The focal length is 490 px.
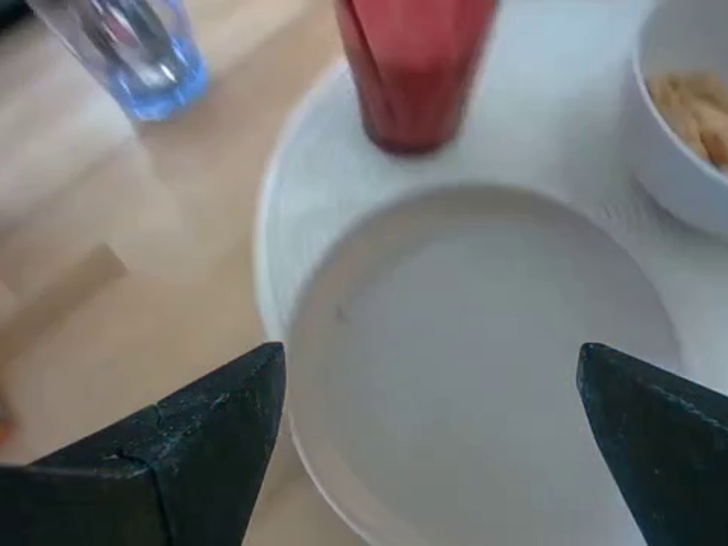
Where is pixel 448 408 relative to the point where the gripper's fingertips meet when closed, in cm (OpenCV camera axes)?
(2.5, 4.5, 12.6)

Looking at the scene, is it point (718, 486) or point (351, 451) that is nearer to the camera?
point (718, 486)

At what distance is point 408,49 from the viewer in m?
0.209

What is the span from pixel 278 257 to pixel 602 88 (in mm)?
227

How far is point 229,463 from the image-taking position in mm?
79

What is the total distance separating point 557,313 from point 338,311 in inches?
4.40

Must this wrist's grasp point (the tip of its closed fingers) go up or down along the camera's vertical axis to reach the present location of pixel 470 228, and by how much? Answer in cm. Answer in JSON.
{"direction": "up", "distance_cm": 4.5}

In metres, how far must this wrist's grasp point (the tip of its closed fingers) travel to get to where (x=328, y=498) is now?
0.134

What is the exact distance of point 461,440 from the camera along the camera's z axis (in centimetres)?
22.9

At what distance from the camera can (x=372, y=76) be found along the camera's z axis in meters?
0.236

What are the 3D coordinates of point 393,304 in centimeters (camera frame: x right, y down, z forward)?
(1.6, 1.6, 25.6)

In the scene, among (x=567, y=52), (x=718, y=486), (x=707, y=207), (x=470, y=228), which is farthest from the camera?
(x=567, y=52)

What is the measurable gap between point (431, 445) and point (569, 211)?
140 mm

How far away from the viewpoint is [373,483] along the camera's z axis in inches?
8.84

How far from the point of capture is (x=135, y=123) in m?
0.316

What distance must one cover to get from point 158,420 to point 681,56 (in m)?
0.316

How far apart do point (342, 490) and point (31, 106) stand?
308 millimetres

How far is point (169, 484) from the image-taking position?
0.205 ft

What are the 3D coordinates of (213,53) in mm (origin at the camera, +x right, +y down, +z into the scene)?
(-101, -147, 335)

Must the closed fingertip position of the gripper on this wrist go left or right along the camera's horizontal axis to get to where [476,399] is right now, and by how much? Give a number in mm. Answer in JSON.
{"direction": "right", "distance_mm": 39}

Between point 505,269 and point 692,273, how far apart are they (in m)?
0.102

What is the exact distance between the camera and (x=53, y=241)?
28.7 cm

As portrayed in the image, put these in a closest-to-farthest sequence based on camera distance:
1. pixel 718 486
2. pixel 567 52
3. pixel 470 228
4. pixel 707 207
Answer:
pixel 718 486
pixel 707 207
pixel 470 228
pixel 567 52

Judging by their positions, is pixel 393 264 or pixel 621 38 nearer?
pixel 393 264

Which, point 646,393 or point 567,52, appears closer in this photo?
point 646,393

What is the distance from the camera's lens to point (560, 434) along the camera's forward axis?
225 mm

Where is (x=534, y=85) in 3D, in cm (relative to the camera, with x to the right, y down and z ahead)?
(10.8, -11.9, 30.6)
